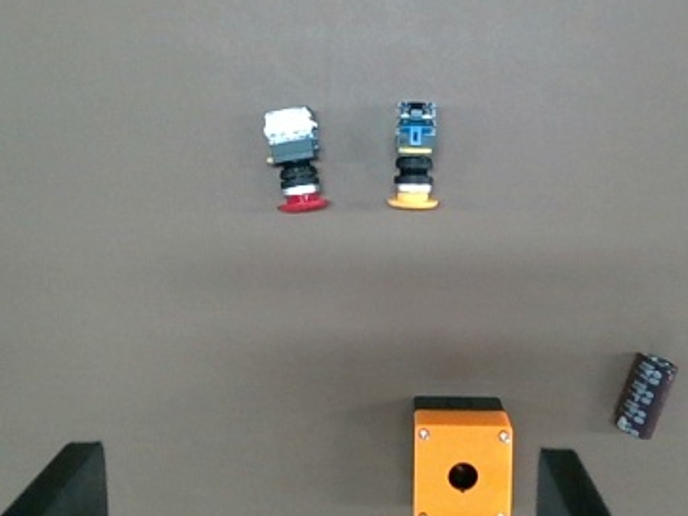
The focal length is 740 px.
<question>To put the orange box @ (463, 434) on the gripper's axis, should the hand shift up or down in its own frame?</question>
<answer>It's down in the gripper's frame.</answer>
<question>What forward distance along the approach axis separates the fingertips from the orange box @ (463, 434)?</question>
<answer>36.2 cm from the fingertips.</answer>
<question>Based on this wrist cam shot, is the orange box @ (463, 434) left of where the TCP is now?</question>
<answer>no</answer>
